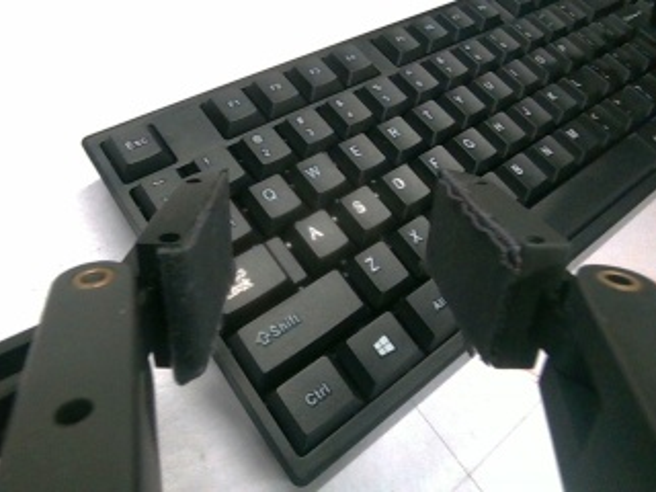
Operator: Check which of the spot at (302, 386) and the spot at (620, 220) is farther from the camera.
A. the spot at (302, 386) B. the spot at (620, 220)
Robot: B.
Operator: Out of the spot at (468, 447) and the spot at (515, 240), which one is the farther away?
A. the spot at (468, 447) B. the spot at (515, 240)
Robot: A.
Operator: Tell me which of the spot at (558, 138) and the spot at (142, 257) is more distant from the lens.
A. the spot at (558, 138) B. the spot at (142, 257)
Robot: A.
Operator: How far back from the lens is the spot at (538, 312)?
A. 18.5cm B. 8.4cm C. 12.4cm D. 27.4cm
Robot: B.
